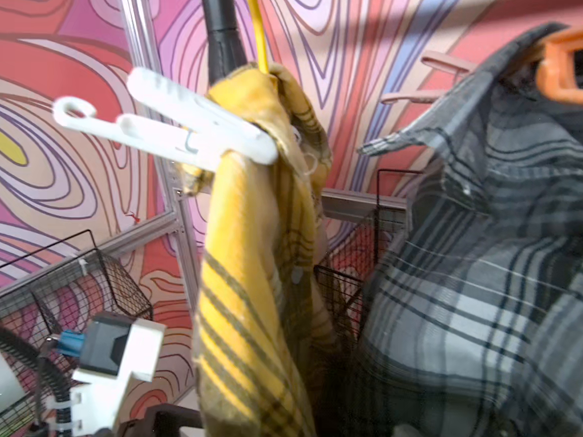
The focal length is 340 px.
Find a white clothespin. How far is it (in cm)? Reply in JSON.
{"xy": [217, 132], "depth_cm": 13.3}
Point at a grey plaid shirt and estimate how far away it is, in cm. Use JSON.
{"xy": [561, 332], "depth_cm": 12.8}
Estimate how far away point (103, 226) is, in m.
0.62
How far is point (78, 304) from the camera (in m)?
0.60
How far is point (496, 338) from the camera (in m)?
0.15
